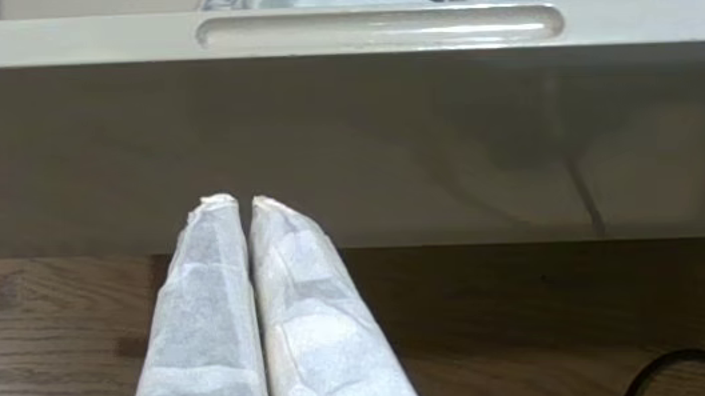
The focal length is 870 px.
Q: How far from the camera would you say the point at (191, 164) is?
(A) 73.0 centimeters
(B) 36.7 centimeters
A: (B) 36.7 centimeters
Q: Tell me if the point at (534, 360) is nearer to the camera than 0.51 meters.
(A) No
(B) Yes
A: (A) No
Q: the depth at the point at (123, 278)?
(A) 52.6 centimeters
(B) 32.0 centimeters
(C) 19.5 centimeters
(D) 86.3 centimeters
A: (D) 86.3 centimeters
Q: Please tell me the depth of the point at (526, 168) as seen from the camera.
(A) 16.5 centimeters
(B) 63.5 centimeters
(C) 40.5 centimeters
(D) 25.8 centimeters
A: (C) 40.5 centimeters
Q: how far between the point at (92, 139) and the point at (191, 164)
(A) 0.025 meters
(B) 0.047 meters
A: (B) 0.047 meters
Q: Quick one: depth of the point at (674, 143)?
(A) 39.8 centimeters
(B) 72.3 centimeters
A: (A) 39.8 centimeters
